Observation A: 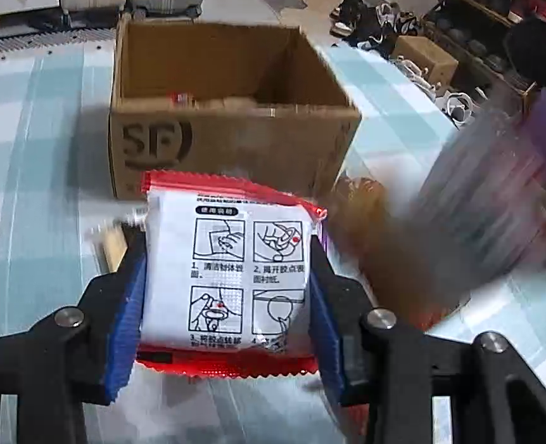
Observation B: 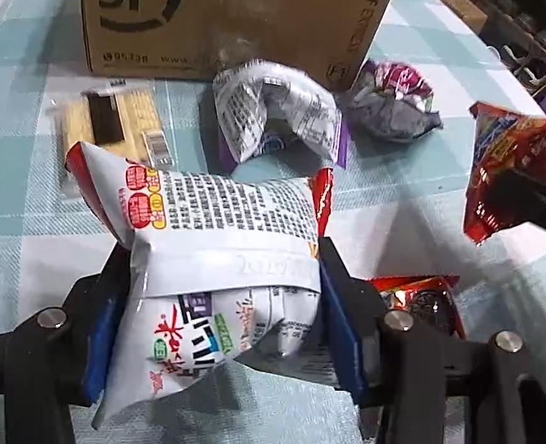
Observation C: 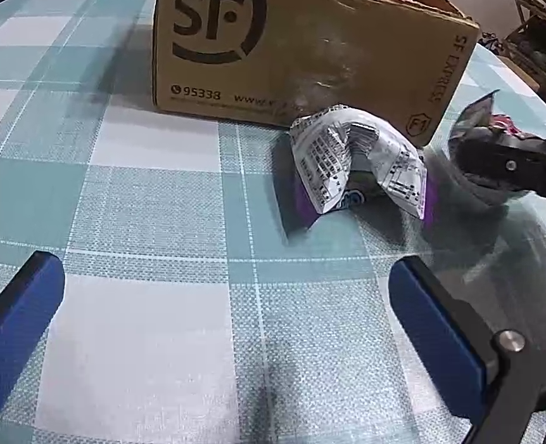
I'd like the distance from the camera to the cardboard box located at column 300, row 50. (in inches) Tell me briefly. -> Around 9.4 inches.
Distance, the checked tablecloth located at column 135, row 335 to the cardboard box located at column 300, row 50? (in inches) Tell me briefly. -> Around 7.8 inches, point to point.
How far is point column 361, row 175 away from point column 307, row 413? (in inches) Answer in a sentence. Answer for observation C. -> I get 5.7 inches.
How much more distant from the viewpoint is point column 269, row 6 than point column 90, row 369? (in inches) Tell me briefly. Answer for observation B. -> Estimated 7.1 inches.
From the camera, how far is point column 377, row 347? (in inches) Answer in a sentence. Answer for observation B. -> Its depth is about 3.2 inches.
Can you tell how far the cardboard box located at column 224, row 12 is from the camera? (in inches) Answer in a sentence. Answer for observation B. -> The camera is 9.9 inches from the cardboard box located at column 224, row 12.
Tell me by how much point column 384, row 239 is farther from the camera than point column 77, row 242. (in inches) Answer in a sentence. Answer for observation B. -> Point column 384, row 239 sits 2.1 inches further back.
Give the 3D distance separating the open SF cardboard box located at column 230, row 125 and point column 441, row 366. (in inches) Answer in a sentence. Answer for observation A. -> It's about 11.3 inches.
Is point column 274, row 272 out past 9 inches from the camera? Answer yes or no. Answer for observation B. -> No
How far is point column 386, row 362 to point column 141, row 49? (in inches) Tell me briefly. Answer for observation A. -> Around 18.5 inches, point to point.
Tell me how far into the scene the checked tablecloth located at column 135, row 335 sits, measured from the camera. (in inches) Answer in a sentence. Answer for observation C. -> It's 6.6 inches away.
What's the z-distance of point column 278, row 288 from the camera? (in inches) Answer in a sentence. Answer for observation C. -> I'd say 7.9 inches.
